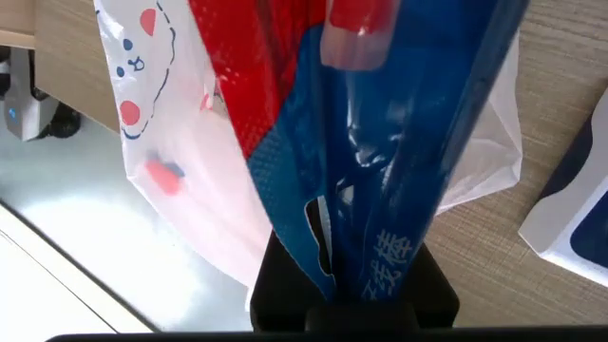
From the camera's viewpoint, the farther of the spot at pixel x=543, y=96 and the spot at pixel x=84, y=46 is the spot at pixel x=84, y=46.
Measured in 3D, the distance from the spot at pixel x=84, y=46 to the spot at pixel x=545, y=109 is 44.5 cm.
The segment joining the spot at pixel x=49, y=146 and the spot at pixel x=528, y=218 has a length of 216.7 cm.
